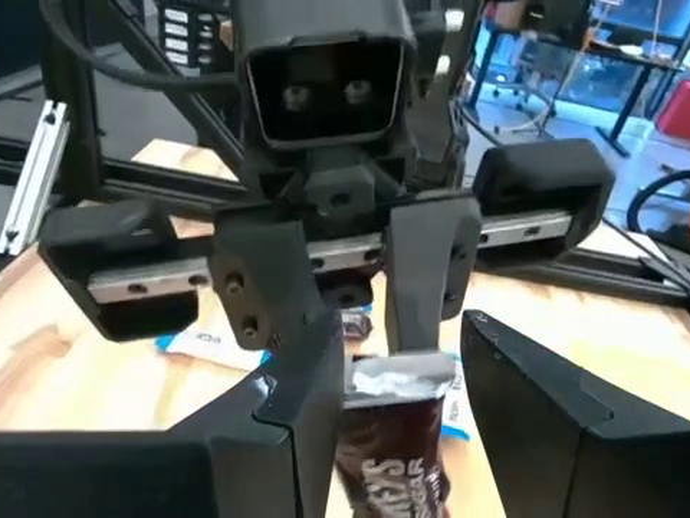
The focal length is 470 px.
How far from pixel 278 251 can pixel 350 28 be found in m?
0.06

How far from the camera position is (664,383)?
0.38 m

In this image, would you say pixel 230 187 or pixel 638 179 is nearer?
pixel 230 187

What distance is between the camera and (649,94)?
366.1 centimetres

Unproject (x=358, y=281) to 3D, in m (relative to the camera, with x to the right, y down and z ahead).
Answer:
(0.005, 0.008, 0.181)

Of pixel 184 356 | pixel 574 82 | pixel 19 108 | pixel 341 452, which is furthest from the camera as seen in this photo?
pixel 574 82

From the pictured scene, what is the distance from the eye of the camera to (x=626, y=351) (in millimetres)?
371

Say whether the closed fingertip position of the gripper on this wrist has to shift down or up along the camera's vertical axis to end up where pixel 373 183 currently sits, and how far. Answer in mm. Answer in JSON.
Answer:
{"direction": "up", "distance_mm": 42}

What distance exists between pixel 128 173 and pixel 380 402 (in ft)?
1.75

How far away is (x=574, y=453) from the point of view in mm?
62

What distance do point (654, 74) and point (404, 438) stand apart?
4.47 metres

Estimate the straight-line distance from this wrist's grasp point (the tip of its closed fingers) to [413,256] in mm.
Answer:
36

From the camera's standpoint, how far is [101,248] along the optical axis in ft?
0.47

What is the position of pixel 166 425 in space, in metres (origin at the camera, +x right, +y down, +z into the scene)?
(-0.121, 0.113, 0.326)

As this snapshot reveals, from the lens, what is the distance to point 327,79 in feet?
0.45

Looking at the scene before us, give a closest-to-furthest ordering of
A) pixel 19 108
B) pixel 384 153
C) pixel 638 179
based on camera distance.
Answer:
pixel 384 153 < pixel 19 108 < pixel 638 179

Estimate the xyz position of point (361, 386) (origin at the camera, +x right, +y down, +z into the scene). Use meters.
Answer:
(0.004, 0.027, 0.102)

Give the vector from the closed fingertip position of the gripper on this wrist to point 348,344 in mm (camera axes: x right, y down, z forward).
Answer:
(-13, 57, 307)

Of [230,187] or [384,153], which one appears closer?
[384,153]

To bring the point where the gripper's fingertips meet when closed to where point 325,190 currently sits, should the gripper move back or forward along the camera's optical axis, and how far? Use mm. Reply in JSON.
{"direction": "forward", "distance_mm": 42}

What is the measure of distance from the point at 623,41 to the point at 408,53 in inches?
163.87

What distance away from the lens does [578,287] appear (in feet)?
1.78

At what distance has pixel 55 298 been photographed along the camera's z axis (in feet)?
1.33

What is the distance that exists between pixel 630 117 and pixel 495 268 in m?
4.40

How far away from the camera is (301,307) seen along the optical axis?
13.6cm

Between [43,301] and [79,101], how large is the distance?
20.2 cm

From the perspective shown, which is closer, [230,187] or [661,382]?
[661,382]
